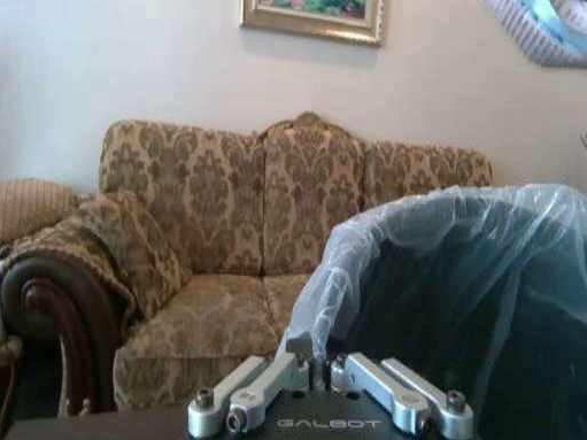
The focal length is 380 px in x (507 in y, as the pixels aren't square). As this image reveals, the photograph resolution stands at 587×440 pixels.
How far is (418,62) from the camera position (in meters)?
2.218

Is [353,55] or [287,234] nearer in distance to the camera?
[287,234]

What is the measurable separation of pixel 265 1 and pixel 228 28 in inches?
9.11

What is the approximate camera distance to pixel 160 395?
1.174 metres

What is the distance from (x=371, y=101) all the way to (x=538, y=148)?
47.21 inches

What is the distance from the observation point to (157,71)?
1947mm

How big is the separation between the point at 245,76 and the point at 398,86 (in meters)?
0.900

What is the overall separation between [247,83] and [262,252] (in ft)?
2.370

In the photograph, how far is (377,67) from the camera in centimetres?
217.6

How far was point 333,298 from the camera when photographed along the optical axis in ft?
0.679

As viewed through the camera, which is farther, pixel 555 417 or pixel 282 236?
pixel 282 236

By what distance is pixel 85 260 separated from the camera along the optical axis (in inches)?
46.58

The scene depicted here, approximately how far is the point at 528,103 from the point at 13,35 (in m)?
2.937

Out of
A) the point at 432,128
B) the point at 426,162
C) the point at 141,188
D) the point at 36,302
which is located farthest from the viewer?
the point at 432,128

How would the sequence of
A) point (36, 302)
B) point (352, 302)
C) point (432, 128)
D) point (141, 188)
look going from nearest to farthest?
point (352, 302)
point (36, 302)
point (141, 188)
point (432, 128)

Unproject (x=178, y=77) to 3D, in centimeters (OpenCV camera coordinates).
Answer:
(-60.7, -56.3, 197.0)

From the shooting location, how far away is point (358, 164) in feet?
6.350

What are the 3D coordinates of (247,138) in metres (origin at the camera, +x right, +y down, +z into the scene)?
(-0.229, -0.303, 1.847)

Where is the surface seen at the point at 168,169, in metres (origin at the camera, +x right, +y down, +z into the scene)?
(-0.577, -0.175, 1.718)

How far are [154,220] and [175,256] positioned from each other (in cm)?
14.4

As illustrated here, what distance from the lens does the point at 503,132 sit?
7.796 feet

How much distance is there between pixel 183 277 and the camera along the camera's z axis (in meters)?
1.576
